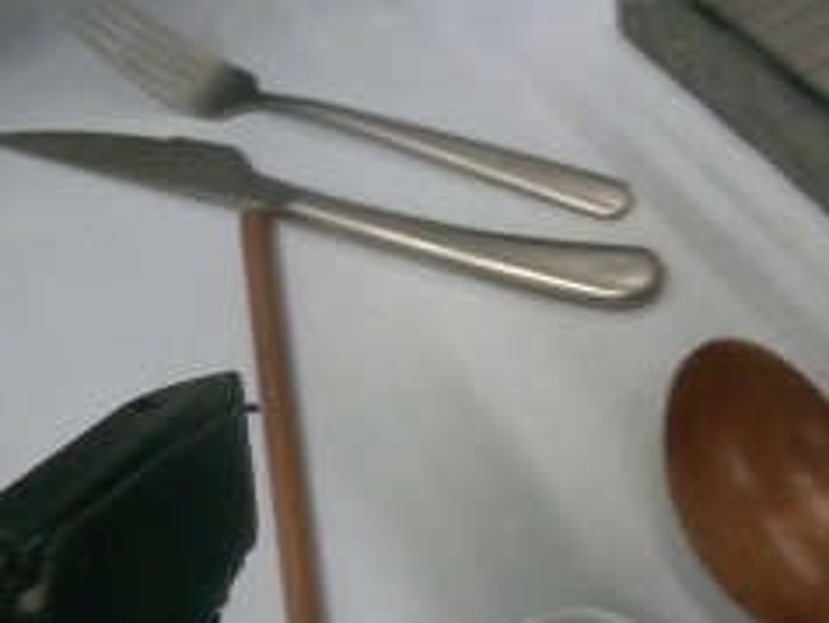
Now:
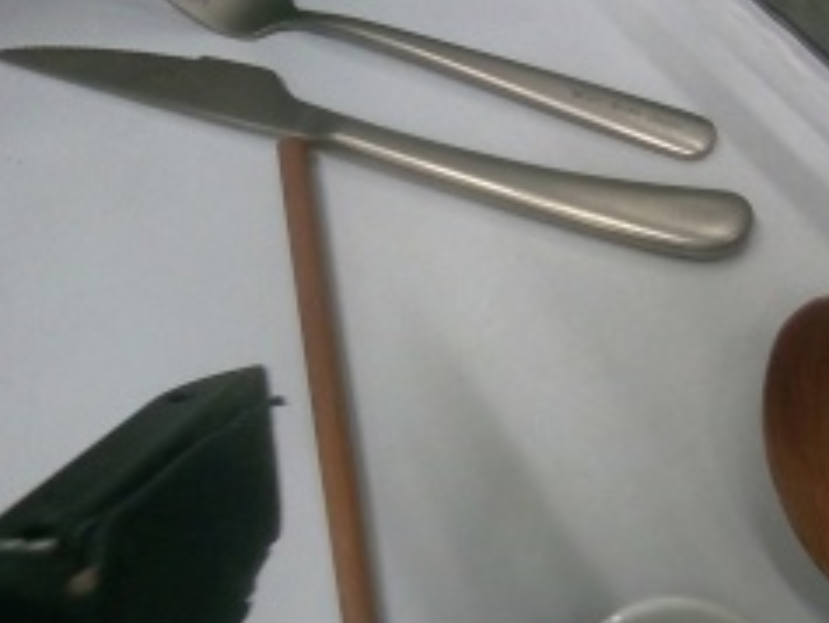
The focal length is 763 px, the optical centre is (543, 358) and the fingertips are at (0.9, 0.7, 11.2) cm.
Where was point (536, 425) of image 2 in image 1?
[468, 460]
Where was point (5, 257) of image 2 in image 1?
out of view
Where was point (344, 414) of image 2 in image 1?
[295, 457]
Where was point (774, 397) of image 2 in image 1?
[674, 429]
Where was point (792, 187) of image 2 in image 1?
[700, 241]
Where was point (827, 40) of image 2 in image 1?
[729, 110]
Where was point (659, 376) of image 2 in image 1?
[578, 413]
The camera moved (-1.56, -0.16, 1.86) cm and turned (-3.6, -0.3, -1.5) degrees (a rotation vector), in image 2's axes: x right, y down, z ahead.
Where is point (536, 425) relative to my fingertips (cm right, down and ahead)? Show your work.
Same point in image 1: (468, 460)
Lens distortion: small
Corrected for the turn = (468, 460) rotated by (3.6, 0.3, 1.5) degrees = (470, 410)
Disparity in x = 470 − 536 = -66 px
Pixels from centre = 470 − 543 = -73 px
Depth = (focal length × move right − pixels from centre × move ahead) ÷ disparity = (763 × (-1.56) − (-73) × 1.86) ÷ (-66) = (-1190.28 − (-135.78)) ÷ (-66) = -1054.5 ÷ (-66) = 16.0 cm
Right of the camera = (x − centre x) × depth ÷ focal length = (536 − 543) × 16.0 ÷ 763 = -0.1 cm
Down from the camera = (y − centre y) × depth ÷ focal length = (425 − 358) × 16.0 ÷ 763 = 1.4 cm
Offset = (right, down, depth) − fingertips = (-0.1, 1.4, 16.0) − (0.9, 0.7, 11.2) = (-1.0, 0.7, 4.8) cm
Between the fingers? no
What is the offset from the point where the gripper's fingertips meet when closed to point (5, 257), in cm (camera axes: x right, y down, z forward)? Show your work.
Same point in image 1: out of view, so can't triangulate
Depth ≈ 19.8 cm
Right of the camera ≈ -14.1 cm
Down from the camera ≈ -2.7 cm
Offset = (right, down, depth) − fingertips = (-14.1, -2.7, 19.8) − (0.9, 0.7, 11.2) = (-15.0, -3.4, 8.6) cm
Between the fingers? no
